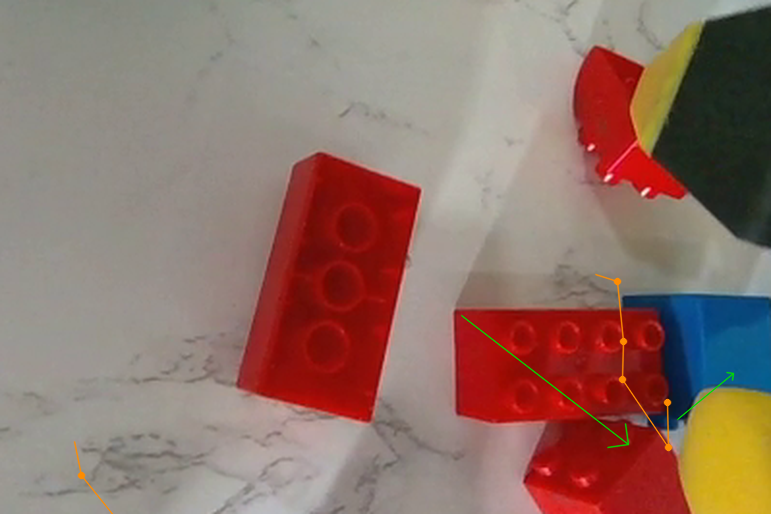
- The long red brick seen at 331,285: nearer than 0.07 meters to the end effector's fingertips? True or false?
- False.
